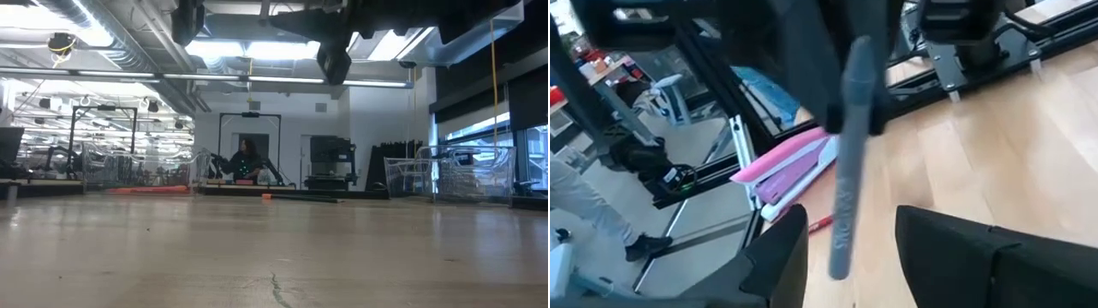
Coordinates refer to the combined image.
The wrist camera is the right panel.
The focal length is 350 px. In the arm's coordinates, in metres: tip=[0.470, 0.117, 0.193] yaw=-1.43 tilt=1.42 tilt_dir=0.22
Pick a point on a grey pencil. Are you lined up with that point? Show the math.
Grey pencil: at (848, 158)
Where the gripper would land if it went straight down: (862, 214)
Error right in the image ≈ 0.006 m (measured parallel to the ground, though from here the point appears left of the landing spot)
Error up in the image ≈ -0.003 m
Image right, in the arm's axes = (cos(yaw), sin(yaw)) = (cos(-1.43), sin(-1.43)) = (0.140, -0.990)
Image up, in the arm's axes = (-sin(yaw), cos(yaw)) = (0.990, 0.140)
Move = error right × image right + error up × image up = 0.006 × (0.140, -0.990) + (-0.003) × (0.990, 0.140) = (-0.002, -0.006) m
Goal = tip + move = (0.470, 0.117) + (-0.002, -0.006) = (0.468, 0.111) m
Distance to move = √((-0.002)² + (-0.006)²) = 0.006 m
Lined up (within 0.02 m)? 0.006 < 0.02, so yes
